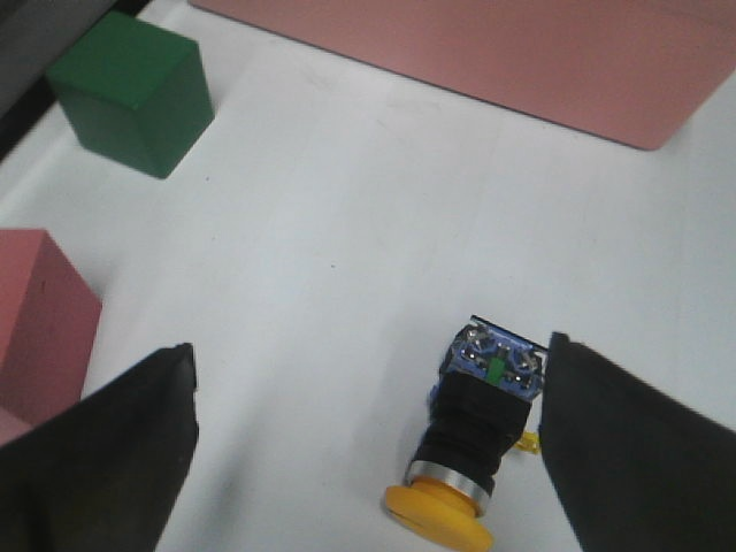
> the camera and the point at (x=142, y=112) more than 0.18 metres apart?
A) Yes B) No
A)
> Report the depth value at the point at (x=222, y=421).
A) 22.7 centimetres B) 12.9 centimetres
A)
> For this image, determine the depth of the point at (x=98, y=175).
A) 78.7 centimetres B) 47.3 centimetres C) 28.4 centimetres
C)
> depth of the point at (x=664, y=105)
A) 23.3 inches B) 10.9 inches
B)
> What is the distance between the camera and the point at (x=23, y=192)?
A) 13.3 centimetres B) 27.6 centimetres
B)
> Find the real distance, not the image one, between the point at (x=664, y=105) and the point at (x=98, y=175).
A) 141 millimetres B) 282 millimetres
B)
